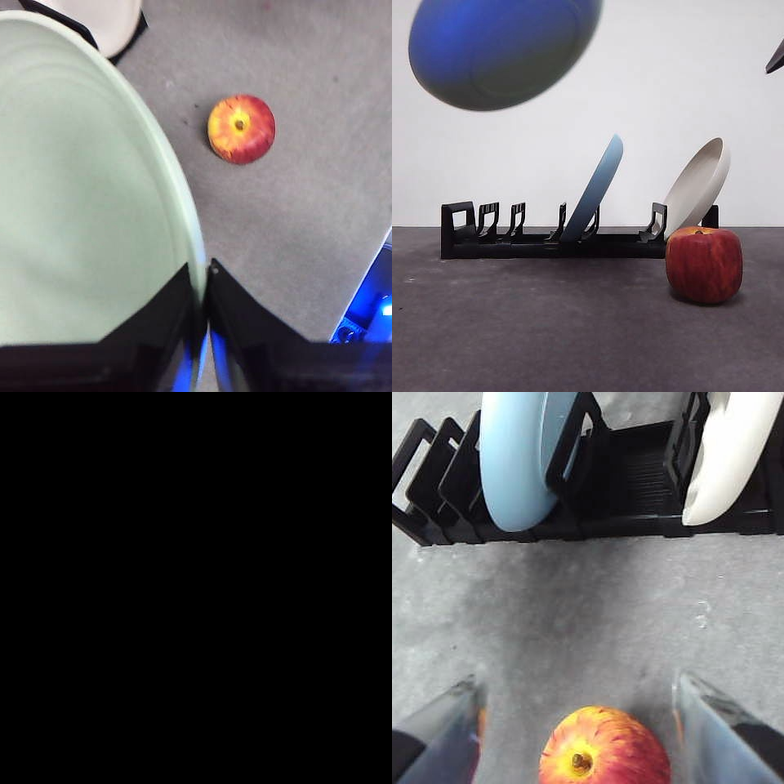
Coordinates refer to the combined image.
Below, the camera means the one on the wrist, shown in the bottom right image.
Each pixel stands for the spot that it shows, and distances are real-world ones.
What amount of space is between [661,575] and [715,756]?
0.288 metres

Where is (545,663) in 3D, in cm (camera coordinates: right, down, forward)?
(-3.3, 6.0, 39.6)

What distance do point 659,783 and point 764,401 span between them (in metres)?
0.206

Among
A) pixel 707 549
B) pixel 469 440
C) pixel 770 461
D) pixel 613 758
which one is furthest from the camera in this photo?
pixel 469 440

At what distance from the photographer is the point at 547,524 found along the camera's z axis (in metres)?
0.442

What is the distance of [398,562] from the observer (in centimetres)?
56.4

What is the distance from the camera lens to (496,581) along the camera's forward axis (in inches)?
18.51

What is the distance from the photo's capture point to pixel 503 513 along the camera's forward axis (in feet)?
1.208

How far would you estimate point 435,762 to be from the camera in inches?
3.67

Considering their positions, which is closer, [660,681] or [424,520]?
[660,681]

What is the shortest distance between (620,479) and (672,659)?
18.4cm

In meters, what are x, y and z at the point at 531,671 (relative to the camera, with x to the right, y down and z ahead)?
(-0.045, 0.066, 0.398)

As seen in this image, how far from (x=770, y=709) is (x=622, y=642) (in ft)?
0.374

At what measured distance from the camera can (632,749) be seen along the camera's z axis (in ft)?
0.880

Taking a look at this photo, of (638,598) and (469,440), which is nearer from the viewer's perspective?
(638,598)

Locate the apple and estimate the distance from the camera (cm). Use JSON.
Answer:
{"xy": [607, 766], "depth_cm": 26.3}

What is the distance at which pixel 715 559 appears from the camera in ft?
1.216

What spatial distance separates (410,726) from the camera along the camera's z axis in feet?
0.313
